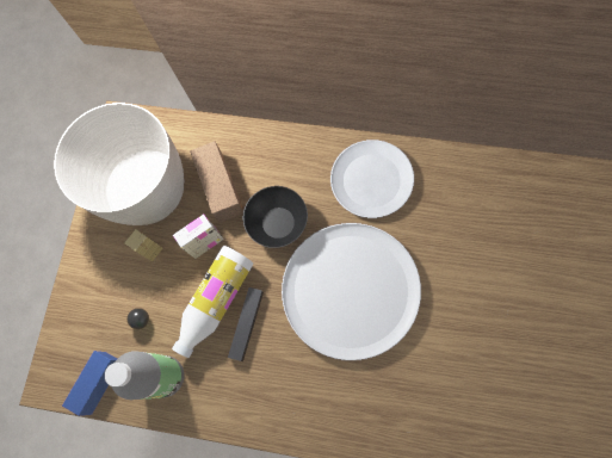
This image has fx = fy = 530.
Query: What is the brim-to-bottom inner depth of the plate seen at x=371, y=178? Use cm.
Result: approx. 1.1 cm
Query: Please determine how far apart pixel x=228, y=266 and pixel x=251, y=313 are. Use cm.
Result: approx. 8.5 cm
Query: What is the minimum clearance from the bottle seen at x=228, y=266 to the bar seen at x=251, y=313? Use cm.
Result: approx. 1.3 cm
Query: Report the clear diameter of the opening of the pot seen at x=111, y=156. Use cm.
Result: approx. 17.7 cm
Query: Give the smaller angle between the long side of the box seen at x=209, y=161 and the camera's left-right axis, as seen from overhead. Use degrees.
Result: approx. 69 deg
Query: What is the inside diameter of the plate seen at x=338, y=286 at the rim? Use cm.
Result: approx. 22.1 cm
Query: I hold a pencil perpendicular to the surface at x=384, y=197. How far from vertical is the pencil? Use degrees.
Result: approx. 2 deg
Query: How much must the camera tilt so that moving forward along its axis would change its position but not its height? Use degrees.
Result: approx. 72 deg
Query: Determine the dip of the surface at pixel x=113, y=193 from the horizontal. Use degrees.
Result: approx. 1 deg
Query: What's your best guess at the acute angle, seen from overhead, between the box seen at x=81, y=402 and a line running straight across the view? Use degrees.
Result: approx. 63 deg
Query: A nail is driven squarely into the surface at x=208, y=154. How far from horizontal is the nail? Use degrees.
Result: approx. 90 deg
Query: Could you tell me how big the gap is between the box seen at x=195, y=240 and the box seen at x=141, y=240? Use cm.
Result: approx. 4.3 cm
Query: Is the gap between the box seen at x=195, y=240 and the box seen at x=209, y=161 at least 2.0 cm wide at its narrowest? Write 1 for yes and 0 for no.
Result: 0
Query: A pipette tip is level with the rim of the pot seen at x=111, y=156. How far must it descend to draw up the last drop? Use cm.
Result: approx. 13.0 cm
